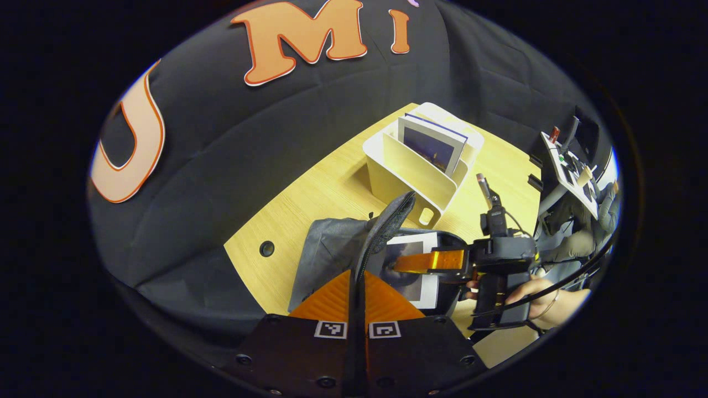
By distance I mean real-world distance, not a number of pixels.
est. distance the point at column 428, row 79 to the point at column 291, row 240: 97 centimetres
depth of the point at column 479, row 213: 44 centimetres
the point at column 479, row 213 / the point at column 303, row 161 distance: 59 centimetres
the point at column 291, row 240-the point at column 328, row 157 closer to camera: The point at column 291, row 240
distance between the point at column 328, row 157 and the point at column 297, row 164: 14 centimetres
deeper of the point at column 428, row 79 and the point at column 334, row 115: The point at column 428, row 79
the point at column 303, row 161 z distance from camera: 55 centimetres
